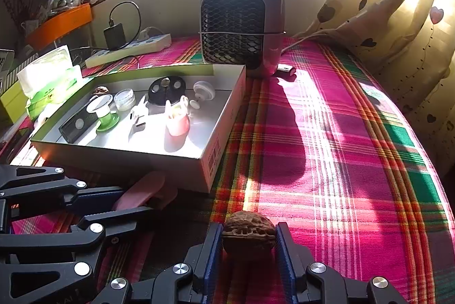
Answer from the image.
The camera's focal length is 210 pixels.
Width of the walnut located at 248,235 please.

1.1 in.

